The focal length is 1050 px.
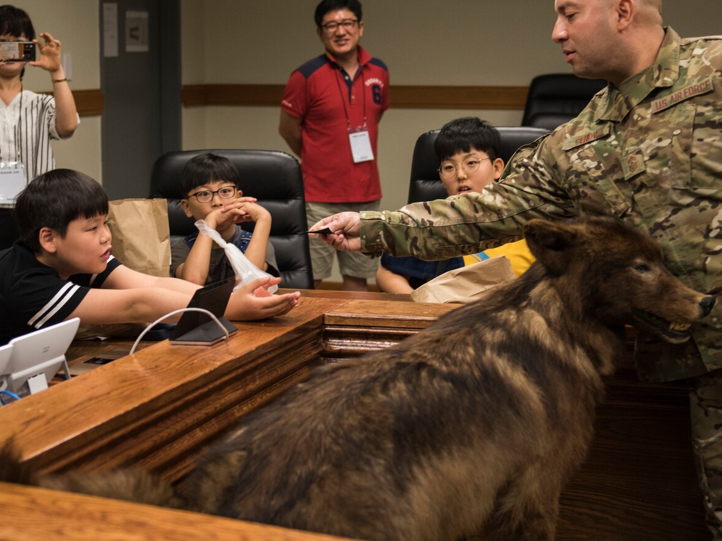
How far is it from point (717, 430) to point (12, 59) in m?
3.08

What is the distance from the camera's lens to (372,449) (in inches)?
58.3

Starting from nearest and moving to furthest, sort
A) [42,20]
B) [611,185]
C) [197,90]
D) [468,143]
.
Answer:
[611,185], [468,143], [42,20], [197,90]

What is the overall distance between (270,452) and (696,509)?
122cm

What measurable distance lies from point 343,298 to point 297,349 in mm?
481

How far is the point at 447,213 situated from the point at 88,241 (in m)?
0.87

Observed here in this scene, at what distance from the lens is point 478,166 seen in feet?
10.9

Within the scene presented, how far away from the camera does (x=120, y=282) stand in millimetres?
2586

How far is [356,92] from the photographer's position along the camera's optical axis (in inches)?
214

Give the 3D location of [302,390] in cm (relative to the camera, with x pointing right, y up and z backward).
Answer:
(-9, -19, -164)

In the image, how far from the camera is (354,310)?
2.38m

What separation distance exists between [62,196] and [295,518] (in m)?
1.35

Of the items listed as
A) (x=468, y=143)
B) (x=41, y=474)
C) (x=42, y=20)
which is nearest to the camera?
(x=41, y=474)

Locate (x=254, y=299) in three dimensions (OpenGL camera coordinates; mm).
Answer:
(-224, -61, -2204)

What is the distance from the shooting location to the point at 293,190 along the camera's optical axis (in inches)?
153

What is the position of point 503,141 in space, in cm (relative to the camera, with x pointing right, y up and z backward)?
(51, 47, -381)

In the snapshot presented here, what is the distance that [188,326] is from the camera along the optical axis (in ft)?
6.66

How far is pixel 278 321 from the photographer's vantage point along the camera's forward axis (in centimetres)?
224

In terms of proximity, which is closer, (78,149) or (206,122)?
(78,149)

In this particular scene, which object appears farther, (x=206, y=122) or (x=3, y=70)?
(x=206, y=122)

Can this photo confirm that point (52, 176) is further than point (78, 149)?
No

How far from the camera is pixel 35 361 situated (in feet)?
6.13

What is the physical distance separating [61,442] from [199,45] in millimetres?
6421
